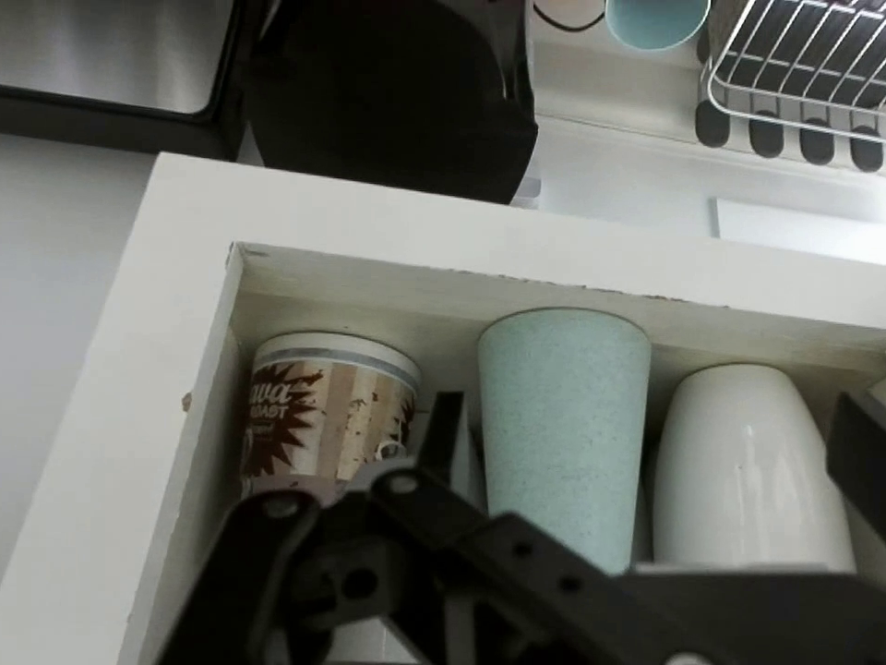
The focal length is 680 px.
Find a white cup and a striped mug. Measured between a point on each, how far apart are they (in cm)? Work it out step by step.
White cup: pixel (749, 471), depth ~ 32.2 cm
Striped mug: pixel (334, 407), depth ~ 32.8 cm
Gap across the image ~ 20.1 cm
Depth gap = 32.8 - 32.2 = 0.6 cm
Distance = sqrt(gap across the image**2 + depth gap**2) = sqrt(20.1**2 + 0.6**2) = 20.1 cm
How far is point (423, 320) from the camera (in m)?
0.326
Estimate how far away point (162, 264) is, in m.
0.269
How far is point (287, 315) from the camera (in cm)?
32.7
